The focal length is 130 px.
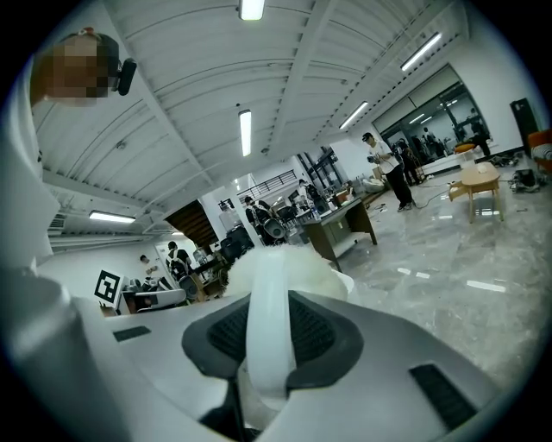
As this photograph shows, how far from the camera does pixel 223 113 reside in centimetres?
162.8

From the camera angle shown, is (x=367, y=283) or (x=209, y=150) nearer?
(x=367, y=283)

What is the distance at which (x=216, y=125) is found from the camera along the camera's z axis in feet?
5.875

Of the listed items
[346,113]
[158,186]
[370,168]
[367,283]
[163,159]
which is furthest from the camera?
[370,168]

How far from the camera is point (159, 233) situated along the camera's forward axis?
3.825 metres

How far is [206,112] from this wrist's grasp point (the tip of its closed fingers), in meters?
2.432

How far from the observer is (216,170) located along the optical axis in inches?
122.91

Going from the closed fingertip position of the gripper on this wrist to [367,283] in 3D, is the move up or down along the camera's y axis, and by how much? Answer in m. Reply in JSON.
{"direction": "down", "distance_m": 0.533}

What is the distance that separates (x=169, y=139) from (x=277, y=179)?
384.9 centimetres

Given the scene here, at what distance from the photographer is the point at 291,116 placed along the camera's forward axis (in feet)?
8.024

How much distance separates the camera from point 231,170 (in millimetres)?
3514

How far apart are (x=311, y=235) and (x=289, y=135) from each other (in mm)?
3027

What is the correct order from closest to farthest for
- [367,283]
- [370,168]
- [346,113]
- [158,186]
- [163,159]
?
[367,283] → [163,159] → [158,186] → [346,113] → [370,168]

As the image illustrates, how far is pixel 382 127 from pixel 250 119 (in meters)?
4.876

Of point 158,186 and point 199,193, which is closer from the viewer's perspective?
point 158,186

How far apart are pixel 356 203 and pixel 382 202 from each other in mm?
2478

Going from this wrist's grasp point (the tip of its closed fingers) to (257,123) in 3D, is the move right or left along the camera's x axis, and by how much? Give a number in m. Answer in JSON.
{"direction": "left", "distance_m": 0.376}

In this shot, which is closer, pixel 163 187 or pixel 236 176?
pixel 163 187

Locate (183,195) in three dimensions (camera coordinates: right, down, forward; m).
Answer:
(-2.595, -0.851, 3.148)

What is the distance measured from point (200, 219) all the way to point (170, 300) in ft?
15.488

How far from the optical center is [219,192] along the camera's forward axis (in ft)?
15.542

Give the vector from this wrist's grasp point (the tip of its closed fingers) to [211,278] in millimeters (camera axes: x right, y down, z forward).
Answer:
(-1792, 1404, 3177)

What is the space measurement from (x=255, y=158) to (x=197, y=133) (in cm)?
204.7

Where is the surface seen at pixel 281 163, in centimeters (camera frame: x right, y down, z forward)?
(20.5, -246.7, 486.9)

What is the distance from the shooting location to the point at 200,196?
3.315 meters

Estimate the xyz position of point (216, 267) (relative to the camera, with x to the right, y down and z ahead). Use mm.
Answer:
(-1614, 1117, 3286)

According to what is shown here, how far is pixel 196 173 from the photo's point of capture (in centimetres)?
245.6
